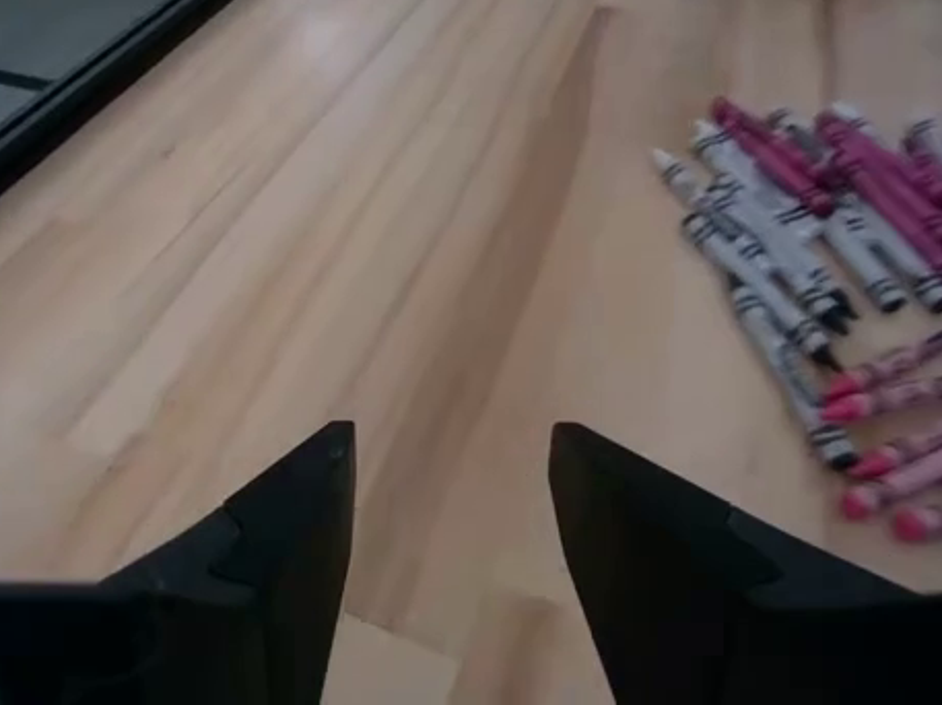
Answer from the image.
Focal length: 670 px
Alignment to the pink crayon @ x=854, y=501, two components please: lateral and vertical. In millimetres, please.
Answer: About 134 mm to the right and 64 mm down.
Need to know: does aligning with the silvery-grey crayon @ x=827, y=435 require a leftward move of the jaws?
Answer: no
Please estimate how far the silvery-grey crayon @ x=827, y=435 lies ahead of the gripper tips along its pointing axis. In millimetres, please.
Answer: Approx. 104 mm.
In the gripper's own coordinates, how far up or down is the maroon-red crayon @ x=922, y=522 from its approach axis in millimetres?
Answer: Move 67 mm down.
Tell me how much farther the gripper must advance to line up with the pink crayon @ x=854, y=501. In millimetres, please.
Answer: Still 83 mm.
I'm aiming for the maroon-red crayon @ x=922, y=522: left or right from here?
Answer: Right for the maroon-red crayon @ x=922, y=522.
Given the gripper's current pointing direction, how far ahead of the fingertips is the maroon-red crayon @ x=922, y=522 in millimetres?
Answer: I'd say 76 mm.
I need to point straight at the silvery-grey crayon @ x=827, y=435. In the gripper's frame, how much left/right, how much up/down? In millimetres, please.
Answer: Aligning the claw with the silvery-grey crayon @ x=827, y=435 in the tool frame takes 135 mm to the right and 52 mm down.
